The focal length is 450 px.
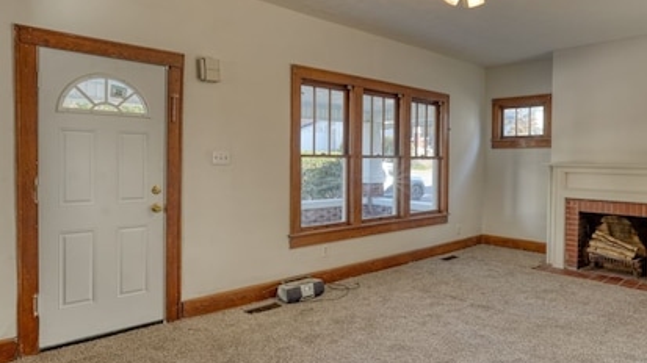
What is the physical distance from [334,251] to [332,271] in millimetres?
211

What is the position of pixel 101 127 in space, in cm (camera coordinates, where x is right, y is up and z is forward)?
(-155, 39, 343)

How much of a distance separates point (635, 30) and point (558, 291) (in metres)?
2.83

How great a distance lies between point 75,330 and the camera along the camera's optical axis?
3389mm

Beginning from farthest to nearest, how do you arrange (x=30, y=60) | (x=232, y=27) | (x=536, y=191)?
1. (x=536, y=191)
2. (x=232, y=27)
3. (x=30, y=60)

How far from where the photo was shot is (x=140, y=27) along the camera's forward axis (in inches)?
140

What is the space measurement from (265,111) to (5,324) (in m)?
2.40

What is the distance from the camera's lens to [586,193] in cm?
494

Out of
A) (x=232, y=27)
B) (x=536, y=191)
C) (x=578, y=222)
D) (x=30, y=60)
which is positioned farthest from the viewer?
(x=536, y=191)

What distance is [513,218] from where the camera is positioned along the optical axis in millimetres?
6362

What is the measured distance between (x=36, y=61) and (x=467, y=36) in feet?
13.1

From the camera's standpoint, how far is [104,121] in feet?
11.3

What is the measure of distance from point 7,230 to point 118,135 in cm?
89

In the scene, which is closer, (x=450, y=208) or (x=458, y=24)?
(x=458, y=24)

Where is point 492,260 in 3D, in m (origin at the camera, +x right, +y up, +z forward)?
(2.19, -1.01, 5.65)

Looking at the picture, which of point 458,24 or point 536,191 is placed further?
point 536,191

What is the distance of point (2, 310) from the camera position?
3.13 m

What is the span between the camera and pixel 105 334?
3504 mm

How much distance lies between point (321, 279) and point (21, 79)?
297cm

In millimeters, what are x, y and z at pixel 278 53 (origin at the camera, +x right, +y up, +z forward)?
(-407, 1208, 4325)

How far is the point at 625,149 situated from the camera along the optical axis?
4.71 m

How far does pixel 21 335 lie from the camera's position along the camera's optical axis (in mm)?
3184
